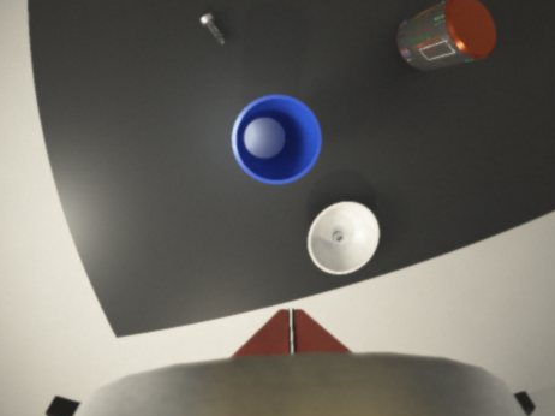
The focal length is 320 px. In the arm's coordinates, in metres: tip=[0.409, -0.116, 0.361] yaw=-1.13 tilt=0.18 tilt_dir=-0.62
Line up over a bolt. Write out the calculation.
Bolt: pixel (214, 29)
Spot straight below the gripper: (245, 180)
Gap right in the image ≈ -0.036 m
Gap up in the image ≈ 0.172 m
Image right, in the arm's axes = (cos(yaw), sin(yaw)) = (cos(-1.13), sin(-1.13)) = (0.427, -0.904)
Image up, in the arm's axes = (-sin(yaw), cos(yaw)) = (0.904, 0.427)
Move = gap right × image right + gap up × image up = -0.036 × (0.427, -0.904) + 0.172 × (0.904, 0.427) = (0.140, 0.106) m
Goal = tip + move = (0.409, -0.116) + (0.140, 0.106) = (0.549, -0.010) m
Distance to move = √(0.140² + 0.106²) = 0.176 m
Lined up before moving (within 0.02 m)? 0.176 ≥ 0.02, so no
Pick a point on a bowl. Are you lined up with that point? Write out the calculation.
Bowl: pixel (352, 243)
Spot straight below the gripper: (245, 180)
Gap right in the image ≈ 0.132 m
Gap up in the image ≈ -0.080 m
Image right, in the arm's axes = (cos(yaw), sin(yaw)) = (cos(-1.13), sin(-1.13)) = (0.427, -0.904)
Image up, in the arm's axes = (-sin(yaw), cos(yaw)) = (0.904, 0.427)
Move = gap right × image right + gap up × image up = 0.132 × (0.427, -0.904) + (-0.080) × (0.904, 0.427) = (-0.016, -0.153) m
Goal = tip + move = (0.409, -0.116) + (-0.016, -0.153) = (0.393, -0.269) m
Distance to move = √((-0.016)² + (-0.153)²) = 0.154 m
Lined up (within 0.02 m)? 0.154 ≥ 0.02, so no
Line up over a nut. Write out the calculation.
Nut: pixel (334, 237)
Spot straight below the gripper: (245, 180)
Gap right in the image ≈ 0.106 m
Gap up in the image ≈ -0.069 m
Image right, in the arm's axes = (cos(yaw), sin(yaw)) = (cos(-1.13), sin(-1.13)) = (0.427, -0.904)
Image up, in the arm's axes = (-sin(yaw), cos(yaw)) = (0.904, 0.427)
Move = gap right × image right + gap up × image up = 0.106 × (0.427, -0.904) + (-0.069) × (0.904, 0.427) = (-0.017, -0.125) m
Goal = tip + move = (0.409, -0.116) + (-0.017, -0.125) = (0.392, -0.241) m
Distance to move = √((-0.017)² + (-0.125)²) = 0.126 m
Lined up before moving (within 0.02 m)? 0.126 ≥ 0.02, so no
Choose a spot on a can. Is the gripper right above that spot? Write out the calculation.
Can: pixel (447, 34)
Spot straight below the gripper: (245, 180)
Gap right in the image ≈ 0.189 m
Gap up in the image ≈ 0.165 m
Image right, in the arm's axes = (cos(yaw), sin(yaw)) = (cos(-1.13), sin(-1.13)) = (0.427, -0.904)
Image up, in the arm's axes = (-sin(yaw), cos(yaw)) = (0.904, 0.427)
Move = gap right × image right + gap up × image up = 0.189 × (0.427, -0.904) + 0.165 × (0.904, 0.427) = (0.230, -0.100) m
Goal = tip + move = (0.409, -0.116) + (0.230, -0.100) = (0.639, -0.216) m
Distance to move = √(0.230² + (-0.100)²) = 0.251 m
Lined up (within 0.02 m)? 0.251 ≥ 0.02, so no
